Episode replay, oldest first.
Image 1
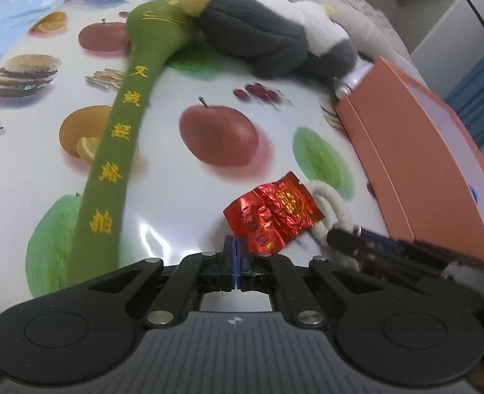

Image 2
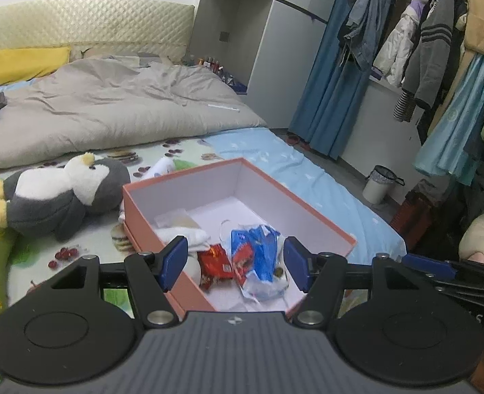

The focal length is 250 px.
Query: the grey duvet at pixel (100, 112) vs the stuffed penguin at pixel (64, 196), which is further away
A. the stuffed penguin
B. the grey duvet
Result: B. the grey duvet
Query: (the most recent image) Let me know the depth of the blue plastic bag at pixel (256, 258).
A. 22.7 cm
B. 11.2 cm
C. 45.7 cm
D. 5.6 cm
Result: C. 45.7 cm
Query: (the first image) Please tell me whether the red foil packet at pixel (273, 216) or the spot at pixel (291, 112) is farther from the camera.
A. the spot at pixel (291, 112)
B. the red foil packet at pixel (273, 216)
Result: A. the spot at pixel (291, 112)
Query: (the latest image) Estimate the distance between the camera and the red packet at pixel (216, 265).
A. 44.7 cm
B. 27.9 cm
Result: A. 44.7 cm
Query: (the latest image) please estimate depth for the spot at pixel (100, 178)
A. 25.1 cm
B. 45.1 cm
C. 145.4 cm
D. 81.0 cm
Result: B. 45.1 cm
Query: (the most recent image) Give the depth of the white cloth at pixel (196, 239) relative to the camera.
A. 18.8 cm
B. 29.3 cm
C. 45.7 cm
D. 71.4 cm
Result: C. 45.7 cm
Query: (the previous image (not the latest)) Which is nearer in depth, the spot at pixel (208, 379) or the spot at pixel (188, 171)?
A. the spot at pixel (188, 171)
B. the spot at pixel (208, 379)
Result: B. the spot at pixel (208, 379)
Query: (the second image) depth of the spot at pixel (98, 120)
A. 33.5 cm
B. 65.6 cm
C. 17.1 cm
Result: B. 65.6 cm
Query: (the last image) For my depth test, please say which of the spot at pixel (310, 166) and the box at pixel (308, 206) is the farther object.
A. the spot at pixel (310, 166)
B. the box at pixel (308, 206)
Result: A. the spot at pixel (310, 166)
